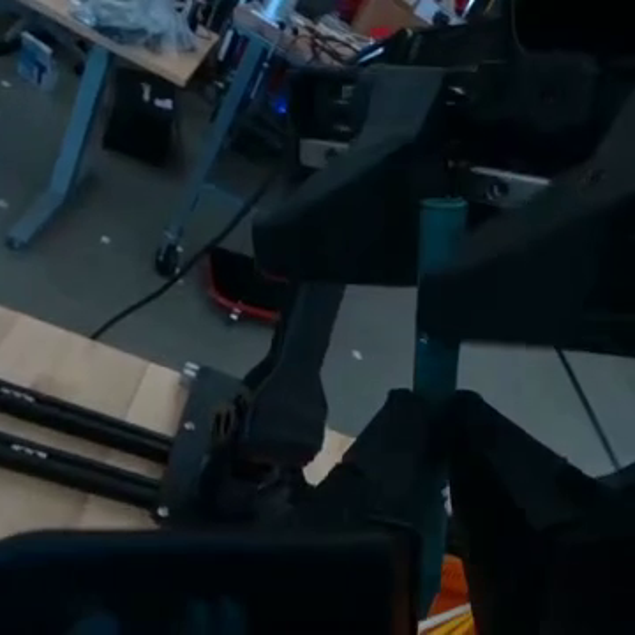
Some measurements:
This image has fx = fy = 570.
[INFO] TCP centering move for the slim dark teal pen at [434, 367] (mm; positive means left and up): [2, 14]
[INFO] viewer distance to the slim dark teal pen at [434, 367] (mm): 100
